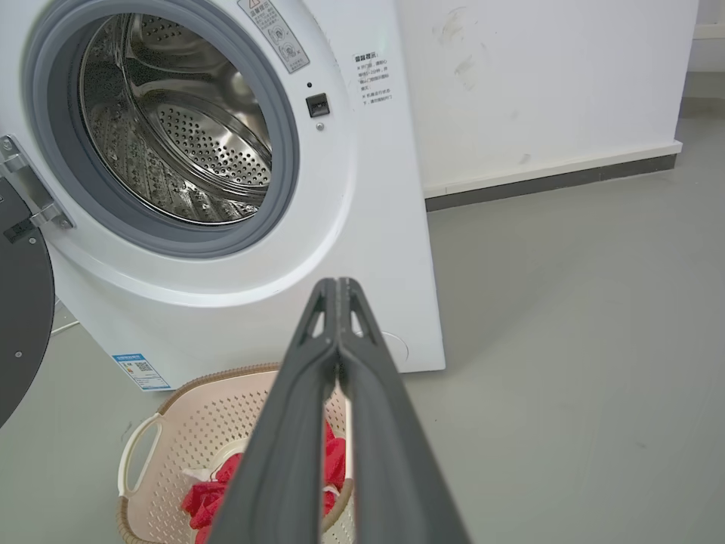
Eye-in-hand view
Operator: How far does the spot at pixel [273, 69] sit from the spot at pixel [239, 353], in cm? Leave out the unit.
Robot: 45.1
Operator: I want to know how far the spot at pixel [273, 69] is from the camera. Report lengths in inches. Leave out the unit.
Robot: 15.3
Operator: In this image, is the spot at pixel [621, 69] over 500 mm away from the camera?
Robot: Yes.
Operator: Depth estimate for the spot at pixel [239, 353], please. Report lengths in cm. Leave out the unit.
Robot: 63.5
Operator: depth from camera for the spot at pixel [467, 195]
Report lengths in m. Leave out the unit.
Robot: 1.082
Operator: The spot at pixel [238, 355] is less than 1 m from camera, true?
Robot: Yes.
